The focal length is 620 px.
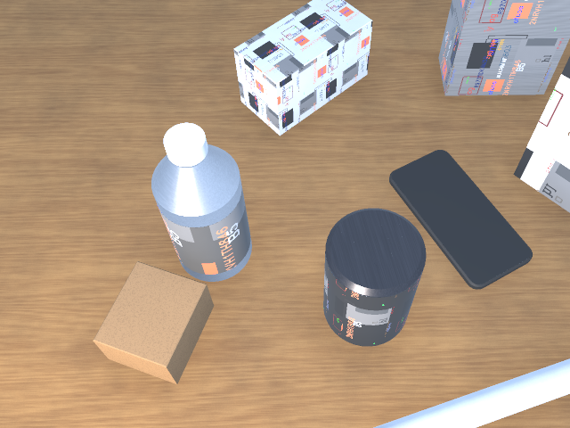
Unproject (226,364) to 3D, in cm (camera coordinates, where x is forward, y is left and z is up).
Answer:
(52.2, 4.9, -12.6)

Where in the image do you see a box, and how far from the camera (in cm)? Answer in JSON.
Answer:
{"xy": [303, 61], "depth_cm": 59.5}

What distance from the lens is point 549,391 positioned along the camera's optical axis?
47.5cm

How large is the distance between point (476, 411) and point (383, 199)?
218 mm

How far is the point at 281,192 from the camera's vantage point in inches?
24.05

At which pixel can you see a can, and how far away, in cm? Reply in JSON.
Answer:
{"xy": [371, 275], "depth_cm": 43.8}

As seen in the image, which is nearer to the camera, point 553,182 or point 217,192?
point 217,192

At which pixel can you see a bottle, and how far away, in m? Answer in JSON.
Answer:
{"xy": [202, 204], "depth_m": 0.463}

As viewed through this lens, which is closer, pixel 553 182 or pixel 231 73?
pixel 553 182

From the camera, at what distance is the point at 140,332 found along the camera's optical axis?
49.1cm

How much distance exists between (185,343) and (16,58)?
426 millimetres

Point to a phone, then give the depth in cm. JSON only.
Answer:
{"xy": [460, 219], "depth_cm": 57.7}

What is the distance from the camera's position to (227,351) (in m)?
0.527

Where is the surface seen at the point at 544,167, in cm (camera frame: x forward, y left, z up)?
(57.1, -24.3, 4.4)

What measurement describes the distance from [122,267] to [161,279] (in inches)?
3.01

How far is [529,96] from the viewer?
66.4 cm

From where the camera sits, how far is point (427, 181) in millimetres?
601

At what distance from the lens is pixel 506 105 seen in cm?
65.8

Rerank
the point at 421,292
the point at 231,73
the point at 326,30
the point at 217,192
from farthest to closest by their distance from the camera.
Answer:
1. the point at 231,73
2. the point at 326,30
3. the point at 421,292
4. the point at 217,192

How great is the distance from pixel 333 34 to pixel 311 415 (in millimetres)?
361

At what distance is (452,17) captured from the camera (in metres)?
0.627
